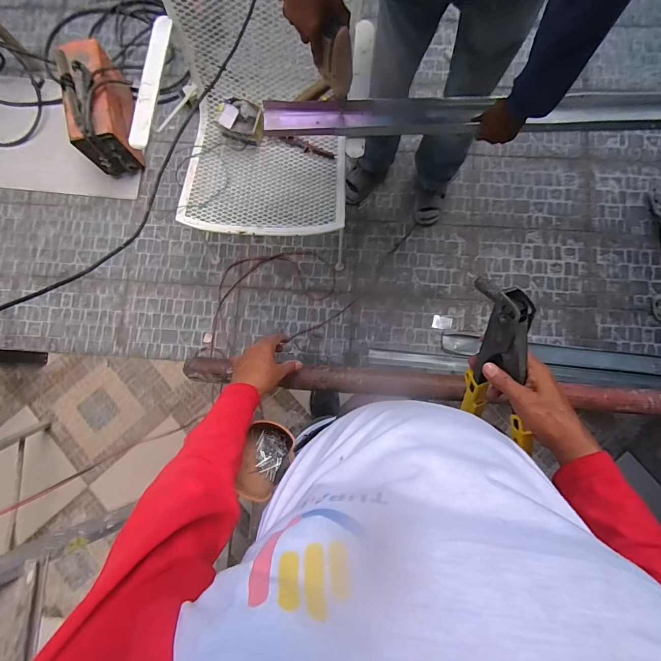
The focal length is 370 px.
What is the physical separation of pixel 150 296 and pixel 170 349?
0.244 metres

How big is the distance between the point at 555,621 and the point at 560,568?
0.035 m

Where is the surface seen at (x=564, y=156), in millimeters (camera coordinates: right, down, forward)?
(1032, -767, 1651)

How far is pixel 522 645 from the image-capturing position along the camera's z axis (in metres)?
0.171

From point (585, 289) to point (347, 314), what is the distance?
97.2 cm

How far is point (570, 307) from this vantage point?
151.7 centimetres

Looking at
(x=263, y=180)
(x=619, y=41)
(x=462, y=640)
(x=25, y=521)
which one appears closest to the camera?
(x=462, y=640)

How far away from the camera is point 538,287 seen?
1517 mm

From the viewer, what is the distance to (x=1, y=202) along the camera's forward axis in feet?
5.531

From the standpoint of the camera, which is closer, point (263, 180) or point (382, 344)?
point (263, 180)

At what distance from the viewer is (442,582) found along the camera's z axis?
0.640 feet

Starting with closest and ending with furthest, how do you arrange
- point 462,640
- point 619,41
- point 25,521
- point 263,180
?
point 462,640 → point 263,180 → point 25,521 → point 619,41

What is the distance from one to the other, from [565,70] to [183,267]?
1396 millimetres

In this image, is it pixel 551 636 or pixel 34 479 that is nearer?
pixel 551 636

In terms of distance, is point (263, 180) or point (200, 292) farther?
point (200, 292)

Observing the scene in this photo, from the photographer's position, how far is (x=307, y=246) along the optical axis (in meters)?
1.557

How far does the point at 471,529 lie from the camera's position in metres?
0.234

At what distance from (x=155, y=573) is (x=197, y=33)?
1.318 meters

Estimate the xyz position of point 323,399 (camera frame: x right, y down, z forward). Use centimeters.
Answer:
(-2.6, 26.4, 142.1)

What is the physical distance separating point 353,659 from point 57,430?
1833mm

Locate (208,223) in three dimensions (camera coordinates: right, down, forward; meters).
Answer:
(-0.389, -0.340, 1.194)

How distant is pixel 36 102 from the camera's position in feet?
5.496

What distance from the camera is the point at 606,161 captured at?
1.649 m
